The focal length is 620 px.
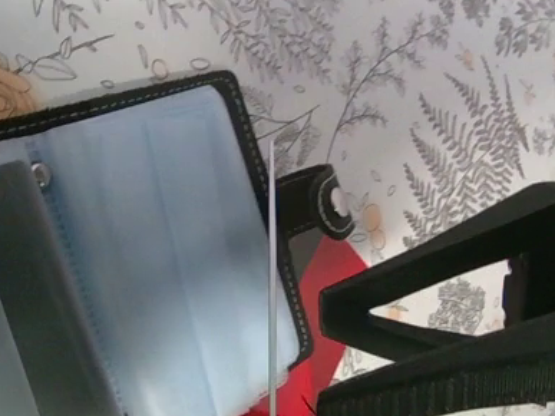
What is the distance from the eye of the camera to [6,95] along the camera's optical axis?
15.7 centimetres

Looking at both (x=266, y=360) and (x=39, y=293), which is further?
(x=266, y=360)

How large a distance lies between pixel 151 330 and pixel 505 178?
0.825ft

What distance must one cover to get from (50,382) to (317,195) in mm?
94

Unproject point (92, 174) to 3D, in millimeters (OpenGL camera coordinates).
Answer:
(-48, 9, -160)

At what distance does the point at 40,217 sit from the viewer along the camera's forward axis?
0.487ft

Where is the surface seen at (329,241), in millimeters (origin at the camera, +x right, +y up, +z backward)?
(20, -13, -240)

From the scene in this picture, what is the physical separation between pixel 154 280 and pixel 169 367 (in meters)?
0.03

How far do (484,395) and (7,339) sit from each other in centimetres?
10.3

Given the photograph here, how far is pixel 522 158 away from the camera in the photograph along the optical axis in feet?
1.22

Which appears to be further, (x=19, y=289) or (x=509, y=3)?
(x=509, y=3)

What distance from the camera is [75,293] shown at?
152mm

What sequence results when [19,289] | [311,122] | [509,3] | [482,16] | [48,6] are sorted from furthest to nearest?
[509,3]
[482,16]
[311,122]
[48,6]
[19,289]

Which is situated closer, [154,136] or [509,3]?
[154,136]

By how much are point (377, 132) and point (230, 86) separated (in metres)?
0.09

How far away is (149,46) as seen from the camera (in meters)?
0.19

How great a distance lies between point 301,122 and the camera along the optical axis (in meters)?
0.24

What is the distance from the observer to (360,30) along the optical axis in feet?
0.88

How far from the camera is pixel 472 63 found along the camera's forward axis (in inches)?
13.20

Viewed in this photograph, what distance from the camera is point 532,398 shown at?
116 millimetres

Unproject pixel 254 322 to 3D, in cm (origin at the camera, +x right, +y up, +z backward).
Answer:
(-0.7, -3.6, -19.7)

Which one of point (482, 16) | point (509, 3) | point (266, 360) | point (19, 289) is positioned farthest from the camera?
point (509, 3)

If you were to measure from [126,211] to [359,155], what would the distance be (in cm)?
12.1
